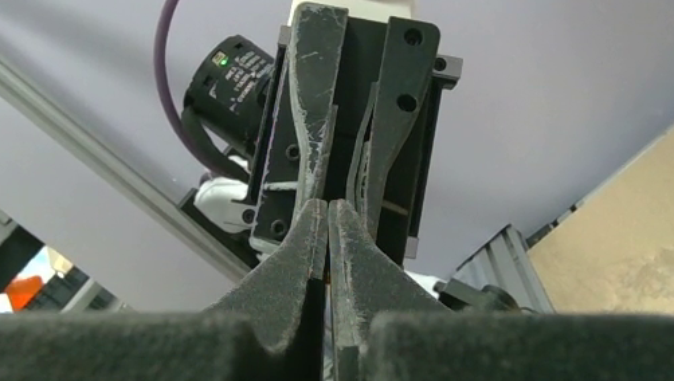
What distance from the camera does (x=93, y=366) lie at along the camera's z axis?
3.3 cm

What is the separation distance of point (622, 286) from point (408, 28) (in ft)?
1.476

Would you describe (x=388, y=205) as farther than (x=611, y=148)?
No

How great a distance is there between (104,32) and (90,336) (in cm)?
76.9

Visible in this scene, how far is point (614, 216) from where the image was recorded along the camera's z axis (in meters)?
0.645

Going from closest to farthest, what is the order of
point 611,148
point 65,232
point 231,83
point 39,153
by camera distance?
point 231,83, point 611,148, point 39,153, point 65,232

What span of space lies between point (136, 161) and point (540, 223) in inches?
21.79

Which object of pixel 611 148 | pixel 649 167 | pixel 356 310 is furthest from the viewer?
pixel 611 148

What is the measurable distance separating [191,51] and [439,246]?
1.390 ft

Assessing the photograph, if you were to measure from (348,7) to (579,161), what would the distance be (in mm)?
584

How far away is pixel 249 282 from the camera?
0.092 m

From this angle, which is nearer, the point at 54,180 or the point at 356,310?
the point at 356,310

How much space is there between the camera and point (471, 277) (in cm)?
78.9

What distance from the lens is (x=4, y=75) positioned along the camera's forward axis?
0.722 meters

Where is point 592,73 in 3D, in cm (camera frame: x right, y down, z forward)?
(31.1, -14.3, 70.1)

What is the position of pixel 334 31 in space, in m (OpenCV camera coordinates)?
(-0.001, -0.063, 0.226)

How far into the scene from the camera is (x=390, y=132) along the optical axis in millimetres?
204

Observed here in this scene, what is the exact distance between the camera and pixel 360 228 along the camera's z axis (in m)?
0.121

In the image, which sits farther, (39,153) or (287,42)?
(39,153)

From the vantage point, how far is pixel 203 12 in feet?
2.313

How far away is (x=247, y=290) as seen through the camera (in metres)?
0.088

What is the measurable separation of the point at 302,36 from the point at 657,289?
1.500 ft

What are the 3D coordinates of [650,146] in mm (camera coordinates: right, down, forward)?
(366, -51, 678)
